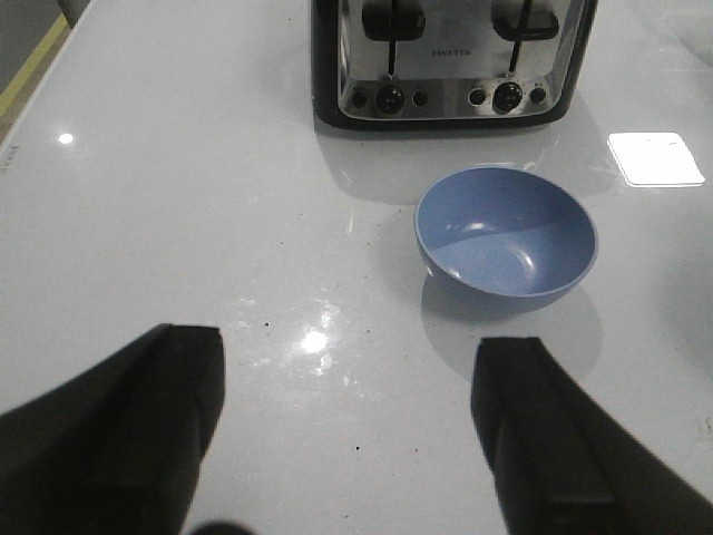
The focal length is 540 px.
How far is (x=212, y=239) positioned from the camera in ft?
1.582

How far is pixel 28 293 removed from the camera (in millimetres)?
445

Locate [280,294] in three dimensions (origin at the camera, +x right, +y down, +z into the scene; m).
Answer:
(-0.062, 0.042, 0.441)

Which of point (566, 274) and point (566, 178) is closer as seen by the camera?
point (566, 274)

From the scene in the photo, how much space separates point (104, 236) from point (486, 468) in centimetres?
36.6

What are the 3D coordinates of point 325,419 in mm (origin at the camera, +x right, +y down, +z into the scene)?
(-21, 120, 372)

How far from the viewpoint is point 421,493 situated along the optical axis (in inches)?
13.41

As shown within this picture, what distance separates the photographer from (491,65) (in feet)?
1.711

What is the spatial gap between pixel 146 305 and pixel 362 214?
0.200 metres

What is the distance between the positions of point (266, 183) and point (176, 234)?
0.325ft

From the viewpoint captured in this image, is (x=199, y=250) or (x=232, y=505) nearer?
(x=232, y=505)

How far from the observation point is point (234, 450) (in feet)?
1.177

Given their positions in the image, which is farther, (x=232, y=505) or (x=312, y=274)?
(x=312, y=274)

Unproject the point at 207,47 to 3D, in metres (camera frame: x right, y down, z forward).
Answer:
(-0.191, -0.250, 0.703)

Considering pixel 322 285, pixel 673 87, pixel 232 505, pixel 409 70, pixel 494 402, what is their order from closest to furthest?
pixel 494 402, pixel 232 505, pixel 322 285, pixel 409 70, pixel 673 87

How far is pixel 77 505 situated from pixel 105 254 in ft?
1.433

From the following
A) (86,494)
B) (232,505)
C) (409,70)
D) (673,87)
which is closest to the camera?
(86,494)

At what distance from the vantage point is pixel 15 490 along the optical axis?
63 mm

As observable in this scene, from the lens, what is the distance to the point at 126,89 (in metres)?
0.640

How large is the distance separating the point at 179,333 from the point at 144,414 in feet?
0.079

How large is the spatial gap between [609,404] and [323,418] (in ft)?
0.646

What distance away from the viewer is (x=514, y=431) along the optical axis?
84mm

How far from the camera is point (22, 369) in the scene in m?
0.399
